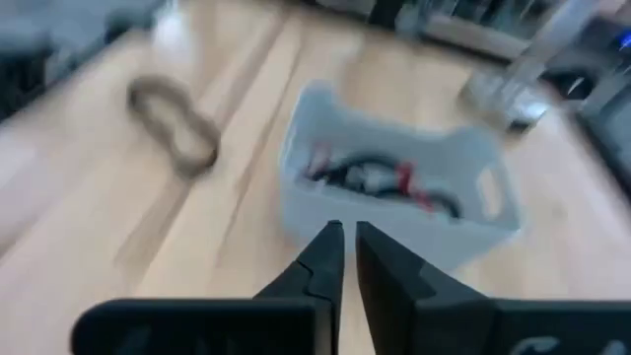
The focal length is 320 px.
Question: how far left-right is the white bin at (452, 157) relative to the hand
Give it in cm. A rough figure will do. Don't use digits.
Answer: thirteen centimetres to the right

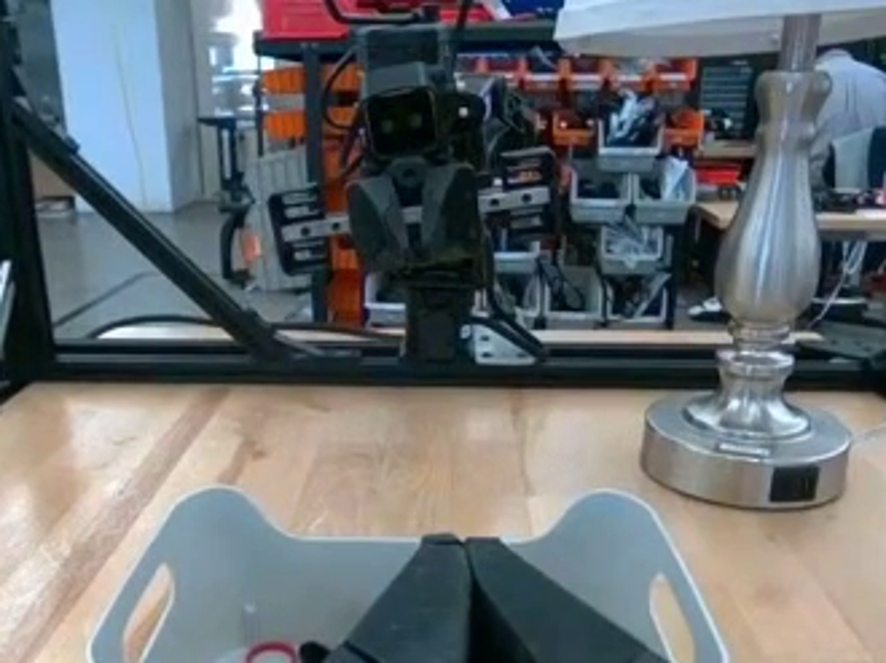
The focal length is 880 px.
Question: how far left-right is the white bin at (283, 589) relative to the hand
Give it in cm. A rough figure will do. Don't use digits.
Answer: five centimetres to the left

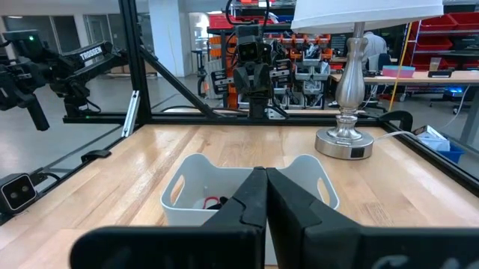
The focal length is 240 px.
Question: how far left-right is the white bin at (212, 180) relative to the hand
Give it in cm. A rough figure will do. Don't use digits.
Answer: five centimetres to the left

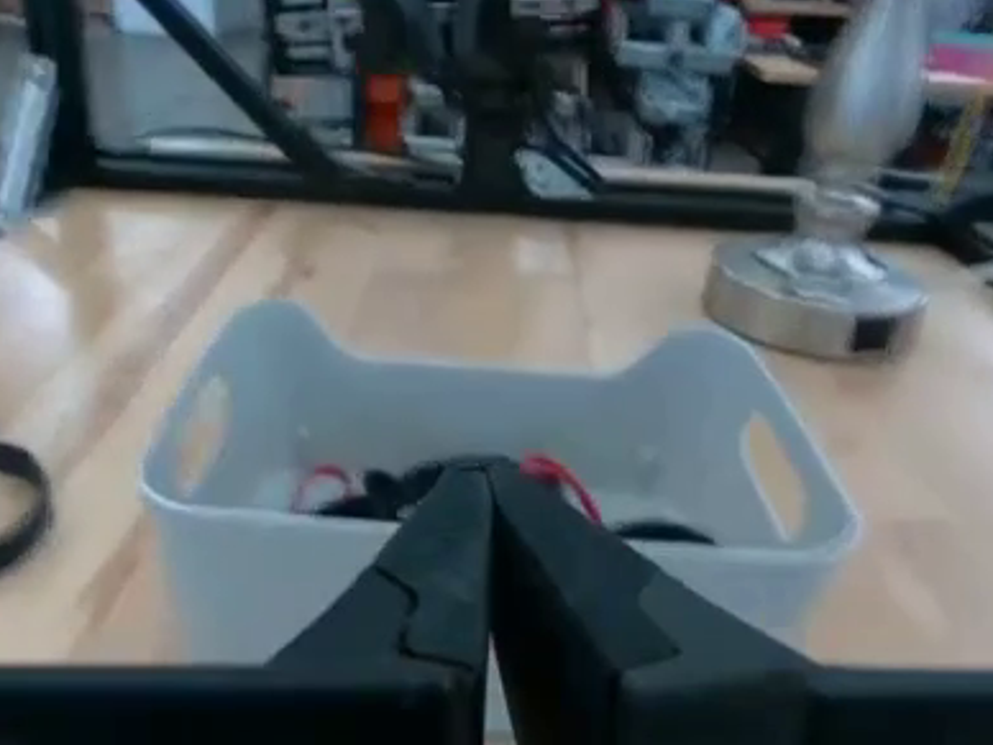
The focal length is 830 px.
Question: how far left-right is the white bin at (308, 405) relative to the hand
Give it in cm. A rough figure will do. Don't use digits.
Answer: five centimetres to the left

